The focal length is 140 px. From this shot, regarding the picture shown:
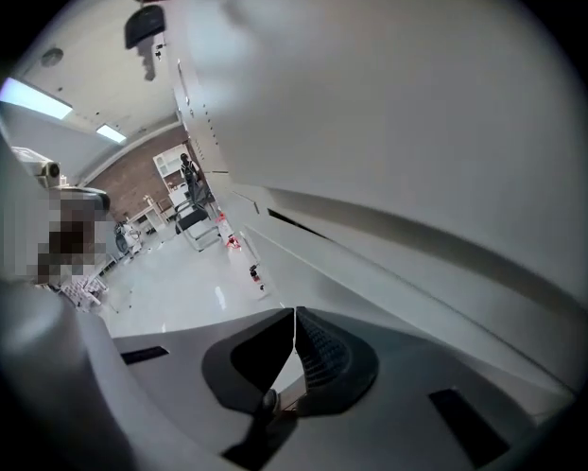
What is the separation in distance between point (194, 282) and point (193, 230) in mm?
1365

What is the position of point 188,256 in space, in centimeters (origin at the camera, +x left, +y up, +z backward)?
(153.7, -30.7, -180.8)

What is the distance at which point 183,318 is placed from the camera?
1.118 meters

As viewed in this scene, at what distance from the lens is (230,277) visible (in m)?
1.368

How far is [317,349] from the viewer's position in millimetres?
76

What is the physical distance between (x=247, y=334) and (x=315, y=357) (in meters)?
0.048

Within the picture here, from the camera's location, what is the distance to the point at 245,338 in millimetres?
64

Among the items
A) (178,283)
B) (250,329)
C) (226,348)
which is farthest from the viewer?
(178,283)

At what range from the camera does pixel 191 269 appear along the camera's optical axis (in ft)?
5.285

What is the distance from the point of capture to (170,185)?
2936 mm

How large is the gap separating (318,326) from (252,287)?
1226mm

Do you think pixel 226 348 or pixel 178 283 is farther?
pixel 178 283

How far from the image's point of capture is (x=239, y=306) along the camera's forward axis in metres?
1.065

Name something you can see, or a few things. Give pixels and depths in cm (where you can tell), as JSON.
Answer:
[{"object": "shiny floor", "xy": [182, 278], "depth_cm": 151.3}, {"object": "large grey locker panel", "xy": [399, 128]}]

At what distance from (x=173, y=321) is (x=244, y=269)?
1109 mm

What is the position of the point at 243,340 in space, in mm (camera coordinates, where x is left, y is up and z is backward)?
(26, -54, -61)

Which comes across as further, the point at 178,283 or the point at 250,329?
the point at 178,283

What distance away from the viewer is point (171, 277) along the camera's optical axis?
157.7 centimetres
